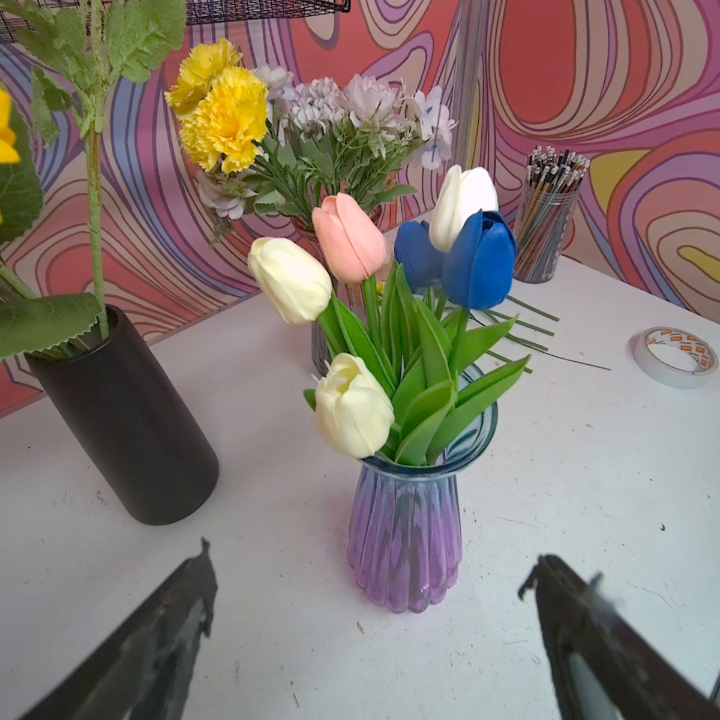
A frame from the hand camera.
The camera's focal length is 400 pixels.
The gripper backs away from the purple vase at (404, 551) by moving to the left.
From the jaws, the black vase at (116, 398) is off to the left as seen in the photo.
the on-screen vertical direction for getting the purple vase at (404, 551) to the black vase at (116, 398) is up
